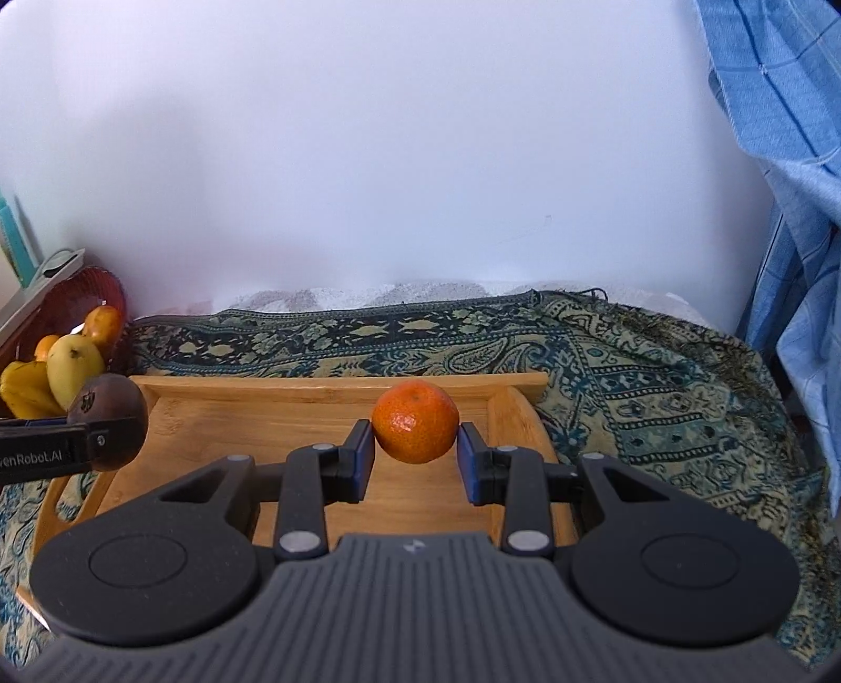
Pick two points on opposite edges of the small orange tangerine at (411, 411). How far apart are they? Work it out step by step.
Physical size ≈ 3.2 cm
Endpoints: (397, 383), (435, 459)
Size in the image = √((435 - 397)² + (459 - 383)²) = 85 px
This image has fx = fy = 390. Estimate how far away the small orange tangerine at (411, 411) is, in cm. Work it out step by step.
Depth = focal length × physical size / size in the image = 390 × 3.2 / 85 = 14.7 cm
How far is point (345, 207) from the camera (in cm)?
42.1
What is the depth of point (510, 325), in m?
0.359
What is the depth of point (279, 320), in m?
0.427
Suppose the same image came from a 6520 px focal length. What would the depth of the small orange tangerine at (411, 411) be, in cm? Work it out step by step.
Depth = focal length × physical size / size in the image = 6520 × 3.2 / 85 = 245.5 cm
